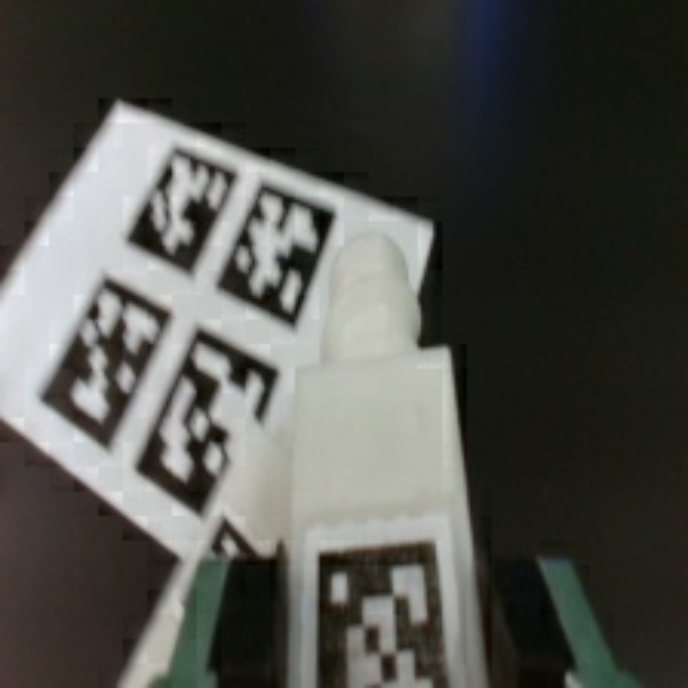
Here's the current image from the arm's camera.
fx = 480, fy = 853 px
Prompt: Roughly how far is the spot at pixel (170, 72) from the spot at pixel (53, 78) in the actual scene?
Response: Best guess: 3.2 in.

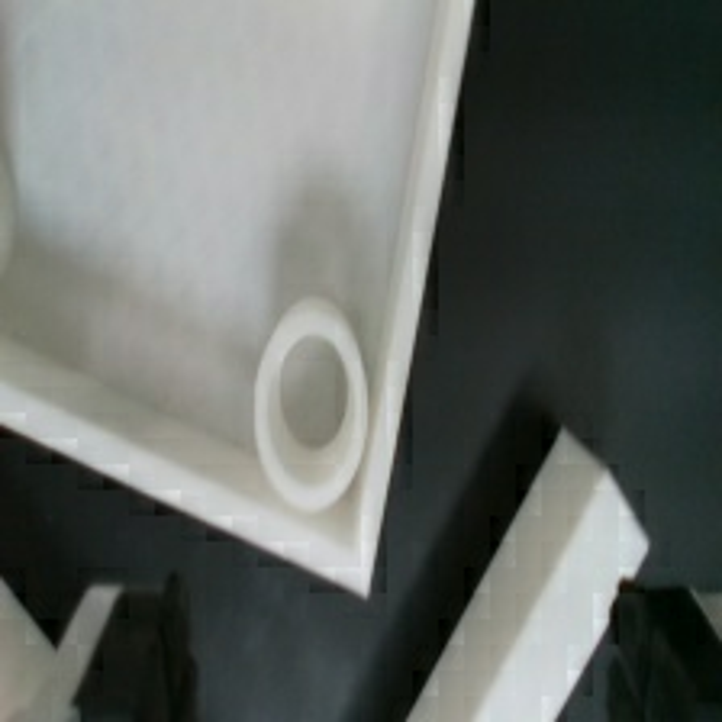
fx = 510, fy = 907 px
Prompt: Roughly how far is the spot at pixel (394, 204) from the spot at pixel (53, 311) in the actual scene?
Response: Best guess: 4.4 in.

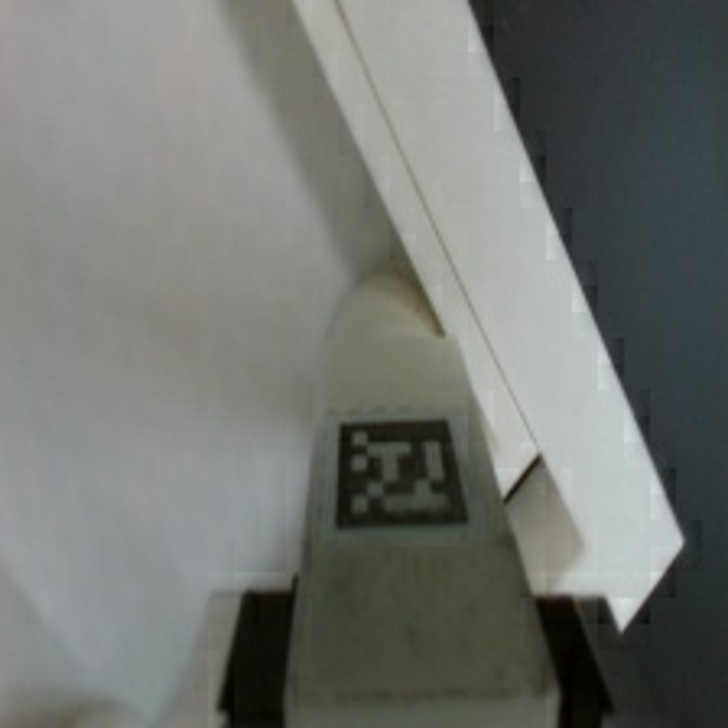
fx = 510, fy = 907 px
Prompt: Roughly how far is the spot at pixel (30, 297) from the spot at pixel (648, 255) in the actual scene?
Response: Best guess: 6.6 in.

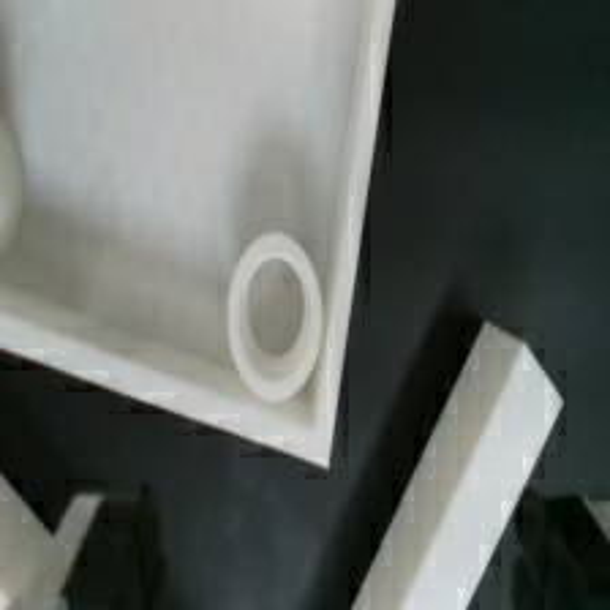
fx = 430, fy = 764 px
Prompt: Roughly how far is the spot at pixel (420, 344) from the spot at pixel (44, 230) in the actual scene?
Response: Best guess: 5.9 in.

